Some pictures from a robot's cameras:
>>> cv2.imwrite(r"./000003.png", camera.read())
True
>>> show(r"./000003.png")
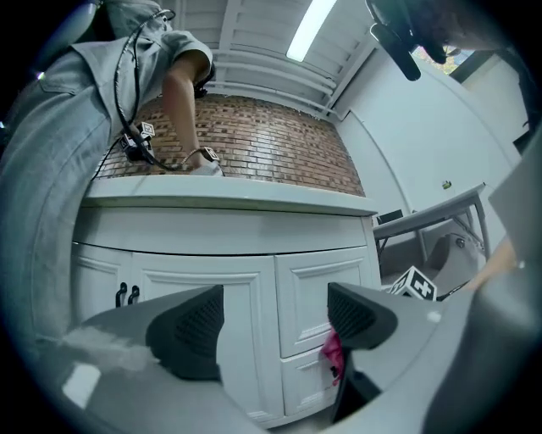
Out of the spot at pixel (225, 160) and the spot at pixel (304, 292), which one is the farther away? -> The spot at pixel (225, 160).
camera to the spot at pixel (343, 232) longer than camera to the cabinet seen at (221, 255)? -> Yes.
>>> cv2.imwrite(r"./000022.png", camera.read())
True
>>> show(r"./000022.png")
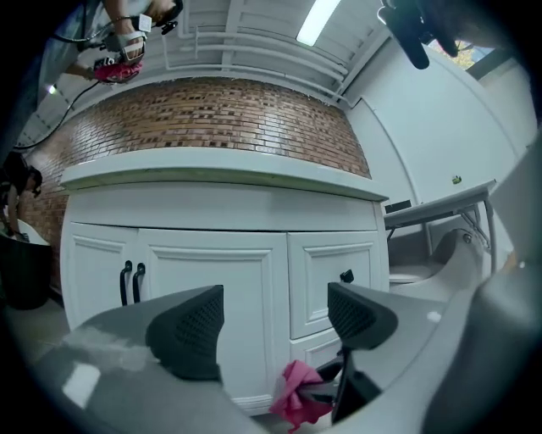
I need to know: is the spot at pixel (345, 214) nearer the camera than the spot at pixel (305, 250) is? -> No.
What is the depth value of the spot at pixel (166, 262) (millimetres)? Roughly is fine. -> 183 millimeters.
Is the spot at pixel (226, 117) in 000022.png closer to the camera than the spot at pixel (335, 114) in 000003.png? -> Yes.
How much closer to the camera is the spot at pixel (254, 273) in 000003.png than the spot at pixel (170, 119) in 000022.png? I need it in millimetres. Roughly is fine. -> 477 millimeters.
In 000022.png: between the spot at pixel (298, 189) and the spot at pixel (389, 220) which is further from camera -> The spot at pixel (389, 220).
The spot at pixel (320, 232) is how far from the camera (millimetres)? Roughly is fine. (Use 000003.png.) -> 301 millimeters.
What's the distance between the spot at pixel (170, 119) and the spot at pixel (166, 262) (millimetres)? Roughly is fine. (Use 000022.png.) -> 1199 millimeters.
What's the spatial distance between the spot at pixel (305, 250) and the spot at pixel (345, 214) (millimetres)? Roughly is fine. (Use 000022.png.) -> 151 millimeters.
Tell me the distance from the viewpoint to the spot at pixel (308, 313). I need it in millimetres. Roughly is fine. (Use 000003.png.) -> 231 millimeters.
